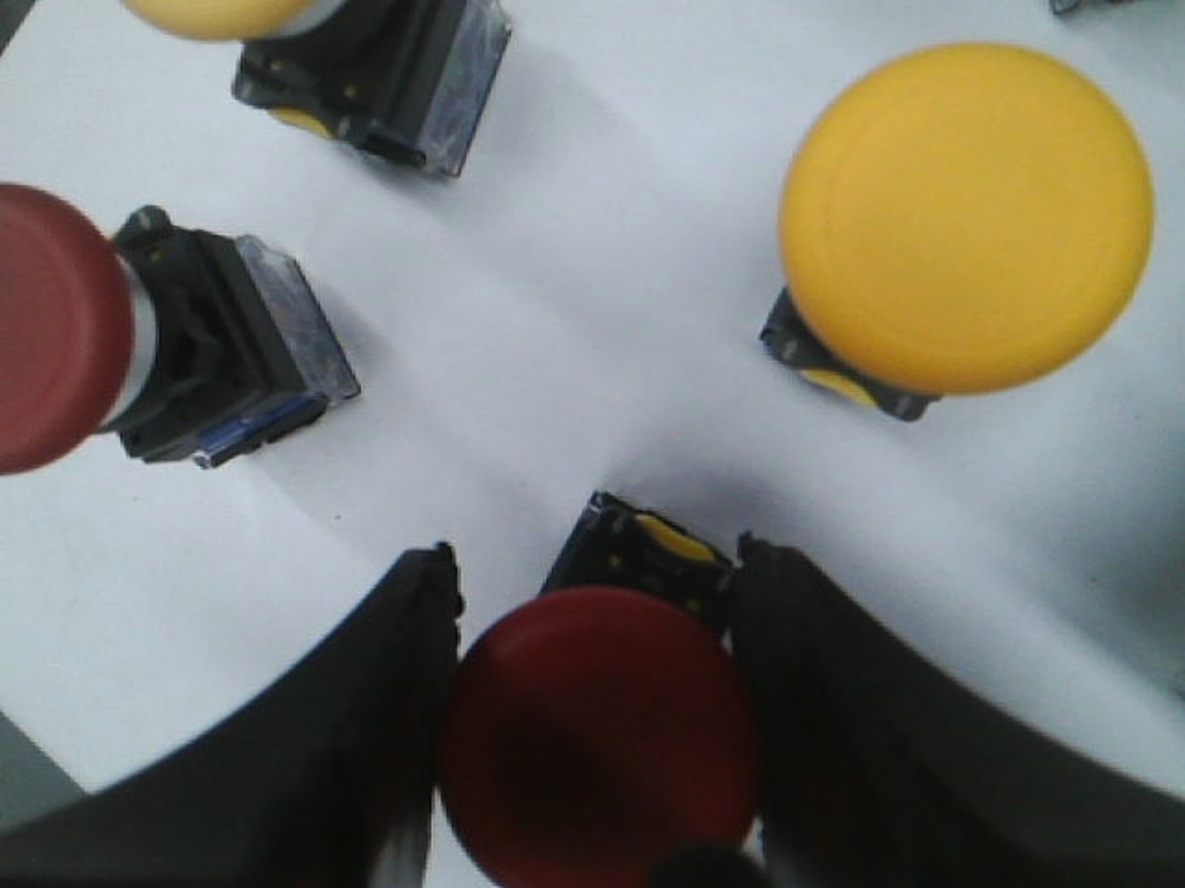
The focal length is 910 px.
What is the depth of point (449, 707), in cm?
10.7
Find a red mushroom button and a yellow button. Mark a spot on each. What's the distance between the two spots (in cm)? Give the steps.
Red mushroom button: pixel (597, 729), depth ~ 10.3 cm
Yellow button: pixel (963, 217), depth ~ 9.7 cm
Offset in the image plane ~ 6.9 cm
Depth offset = 10.3 - 9.7 = 0.6 cm
Total distance = sqrt(offset in the image plane**2 + depth offset**2) = sqrt(6.9**2 + 0.6**2) = 6.9 cm
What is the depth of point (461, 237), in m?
0.184
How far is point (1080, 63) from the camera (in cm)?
16.6
